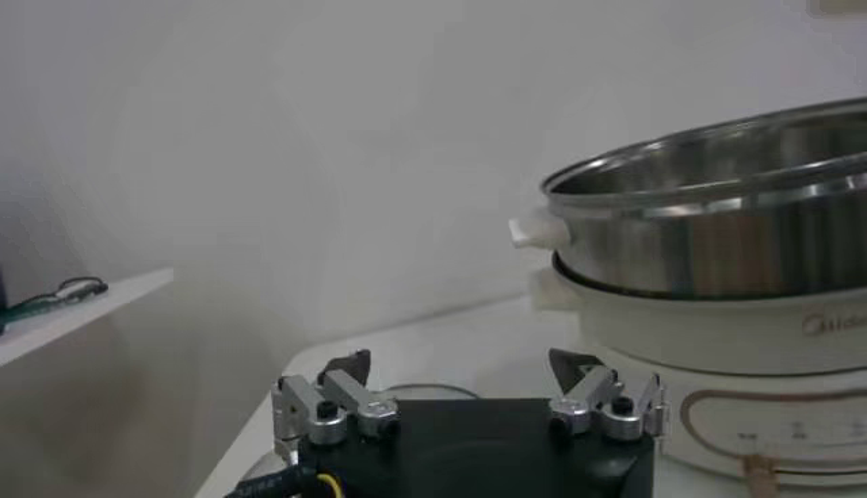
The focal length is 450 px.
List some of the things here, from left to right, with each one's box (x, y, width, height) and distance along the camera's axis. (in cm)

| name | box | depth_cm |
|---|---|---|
| white shelf | [0, 268, 173, 99] | 44.4 |
| white electric cooker | [530, 268, 337, 218] | 26.5 |
| stainless steel steamer pot | [542, 99, 325, 200] | 24.0 |

